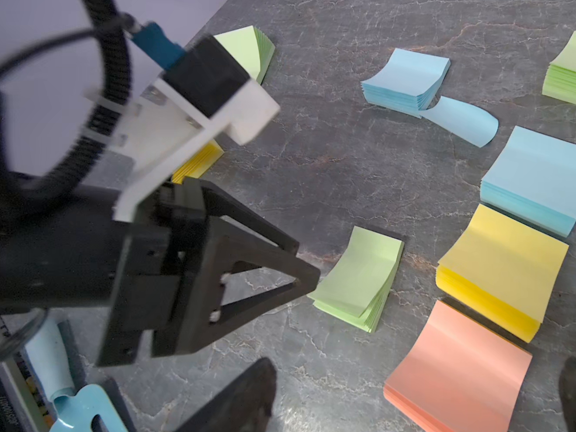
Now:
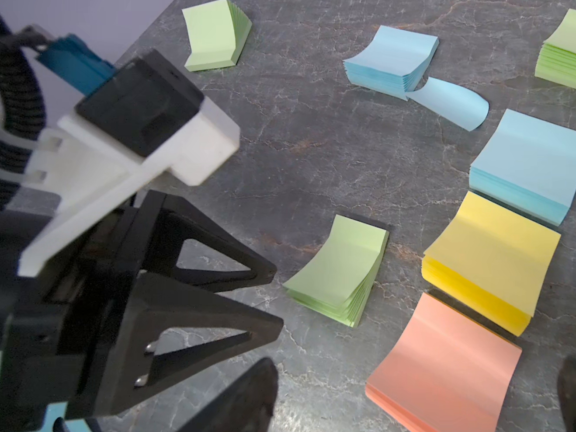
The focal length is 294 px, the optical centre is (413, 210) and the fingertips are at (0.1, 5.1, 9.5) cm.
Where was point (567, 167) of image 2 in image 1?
[574, 181]
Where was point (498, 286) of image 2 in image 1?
[509, 294]
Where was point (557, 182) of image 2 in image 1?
[564, 195]
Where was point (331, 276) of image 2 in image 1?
[350, 284]
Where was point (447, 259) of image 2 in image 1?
[460, 269]
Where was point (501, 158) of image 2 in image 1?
[511, 173]
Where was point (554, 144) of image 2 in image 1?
[562, 159]
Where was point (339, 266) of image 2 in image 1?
[358, 274]
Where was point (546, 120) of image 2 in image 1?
[553, 136]
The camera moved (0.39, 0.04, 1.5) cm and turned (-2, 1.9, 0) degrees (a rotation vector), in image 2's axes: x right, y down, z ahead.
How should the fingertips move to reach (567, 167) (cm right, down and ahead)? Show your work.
Same point in image 1: (574, 181)
Lens distortion: small
Without the rotation = (574, 181) rotated by (2, -1.9, 0) degrees = (562, 171)
Shift in x = 562 − 567 = -5 px, too small to triangulate
Depth by eye ≈ 23.0 cm
Right of the camera ≈ 12.1 cm
Down from the camera ≈ -3.1 cm
From the fingertips = (right, down, depth) − fingertips = (12.1, -3.1, 23.0) − (0.1, 5.1, 9.5) = (12.0, -8.2, 13.5) cm
Is that point where the fingertips would close? no
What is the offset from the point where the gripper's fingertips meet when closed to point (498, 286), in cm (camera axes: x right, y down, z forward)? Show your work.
Same point in image 1: (509, 294)
Lens distortion: small
Without the rotation = (509, 294) rotated by (2, -1.9, 0) degrees = (497, 282)
Shift in y = 282 − 286 = -4 px, too small to triangulate
Depth by eye ≈ 19.1 cm
Right of the camera ≈ 5.5 cm
Down from the camera ≈ 4.6 cm
From the fingertips = (right, down, depth) − fingertips = (5.5, 4.6, 19.1) − (0.1, 5.1, 9.5) = (5.4, -0.5, 9.6) cm
Is that point where the fingertips would close? no
